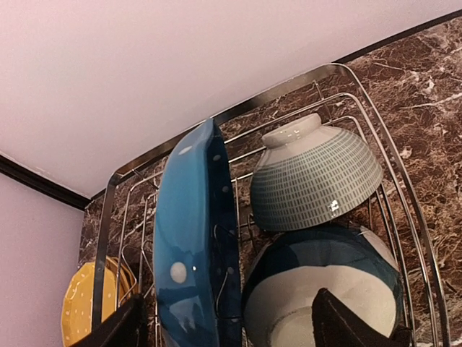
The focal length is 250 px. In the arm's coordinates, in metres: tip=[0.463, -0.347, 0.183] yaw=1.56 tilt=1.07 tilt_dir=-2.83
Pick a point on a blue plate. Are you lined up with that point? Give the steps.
Blue plate: pixel (196, 249)
Where the gripper would land if lowered vertically: (230, 305)
Error right in the image ~ 0.001 m
Error up in the image ~ 0.019 m
Image right, in the arm's axes = (cos(yaw), sin(yaw)) = (cos(1.56), sin(1.56)) = (0.011, 1.000)
Image up, in the arm's axes = (-sin(yaw), cos(yaw)) = (-1.000, 0.011)
Move = error right * image right + error up * image up = 0.001 * (0.011, 1.000) + 0.019 * (-1.000, 0.011) = (-0.019, 0.001) m
Target = tip + move = (0.463, -0.347) + (-0.019, 0.001) = (0.444, -0.346) m
Distance to move = sqrt((-0.019)**2 + 0.001**2) = 0.019 m
Lined up (within 0.02 m)? 0.019 < 0.02, so yes
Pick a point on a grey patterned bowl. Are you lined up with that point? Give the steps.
Grey patterned bowl: pixel (316, 171)
Where the gripper would land if lowered vertically: (230, 305)
Error right in the image ~ 0.038 m
Error up in the image ~ 0.074 m
Image right, in the arm's axes = (cos(yaw), sin(yaw)) = (cos(1.56), sin(1.56)) = (0.011, 1.000)
Image up, in the arm's axes = (-sin(yaw), cos(yaw)) = (-1.000, 0.011)
Move = error right * image right + error up * image up = 0.038 * (0.011, 1.000) + 0.074 * (-1.000, 0.011) = (-0.074, 0.039) m
Target = tip + move = (0.463, -0.347) + (-0.074, 0.039) = (0.389, -0.308) m
Distance to move = sqrt((-0.074)**2 + 0.039**2) = 0.084 m
Lined up (within 0.02 m)? 0.084 >= 0.02, so no
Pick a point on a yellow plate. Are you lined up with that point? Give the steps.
Yellow plate: pixel (76, 316)
Where the gripper would land if lowered vertically: (230, 305)
Error right in the image ~ -0.402 m
Error up in the image ~ -0.035 m
Image right, in the arm's axes = (cos(yaw), sin(yaw)) = (cos(1.56), sin(1.56)) = (0.011, 1.000)
Image up, in the arm's axes = (-sin(yaw), cos(yaw)) = (-1.000, 0.011)
Move = error right * image right + error up * image up = -0.402 * (0.011, 1.000) + (-0.035) * (-1.000, 0.011) = (0.031, -0.402) m
Target = tip + move = (0.463, -0.347) + (0.031, -0.402) = (0.494, -0.749) m
Distance to move = sqrt(0.031**2 + (-0.402)**2) = 0.403 m
Lined up (within 0.02 m)? 0.403 >= 0.02, so no
